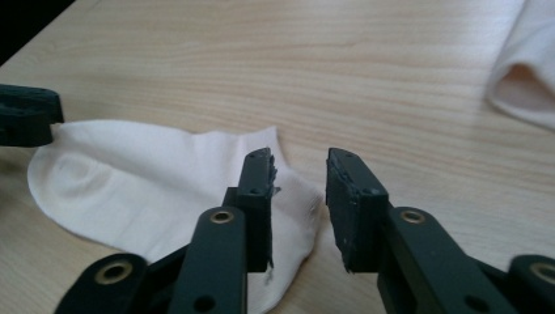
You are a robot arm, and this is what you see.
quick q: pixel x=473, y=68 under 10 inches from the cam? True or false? True.
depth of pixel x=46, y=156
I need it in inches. 7.9
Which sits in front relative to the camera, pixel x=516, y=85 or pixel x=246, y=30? pixel x=516, y=85
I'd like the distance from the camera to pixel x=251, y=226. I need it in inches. 2.9
